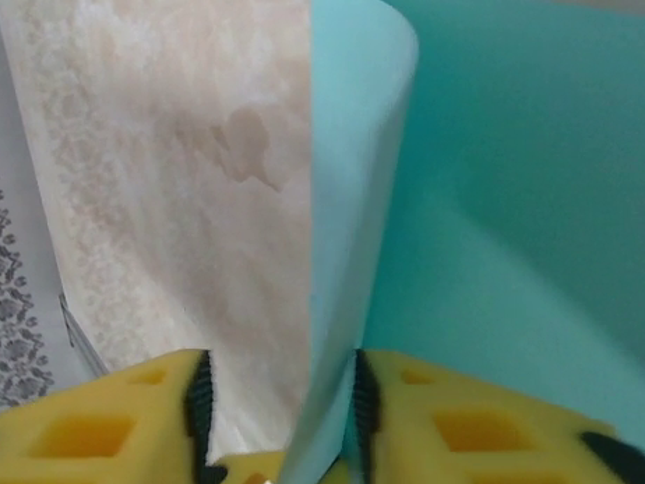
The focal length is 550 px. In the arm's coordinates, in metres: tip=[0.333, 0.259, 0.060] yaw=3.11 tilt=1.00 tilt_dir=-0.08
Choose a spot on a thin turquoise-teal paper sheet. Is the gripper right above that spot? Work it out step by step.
Thin turquoise-teal paper sheet: pixel (549, 239)
Where the gripper would land: (465, 287)
Error right in the image ≈ 0.015 m
Error up in the image ≈ 0.019 m
Image right, in the arm's axes = (cos(yaw), sin(yaw)) = (cos(3.11), sin(3.11)) = (-1.000, 0.032)
Image up, in the arm's axes = (-sin(yaw), cos(yaw)) = (-0.032, -1.000)
Move = error right * image right + error up * image up = 0.015 * (-1.000, 0.032) + 0.019 * (-0.032, -1.000) = (-0.016, -0.019) m
Goal = tip + move = (0.333, 0.259) + (-0.016, -0.019) = (0.317, 0.240) m
Length of the move = sqrt((-0.016)^2 + (-0.019)^2) = 0.025 m
Lined up (within 0.02 m)? 0.025 >= 0.02, so no
